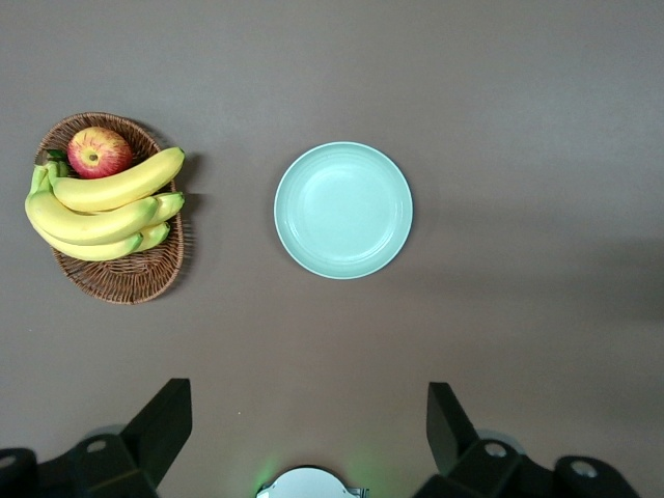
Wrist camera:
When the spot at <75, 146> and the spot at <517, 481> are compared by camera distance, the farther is the spot at <75, 146>.
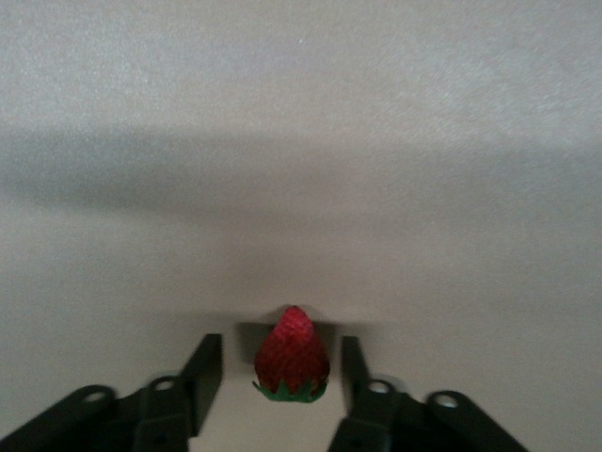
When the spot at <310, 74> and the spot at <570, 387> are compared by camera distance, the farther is the spot at <570, 387>.
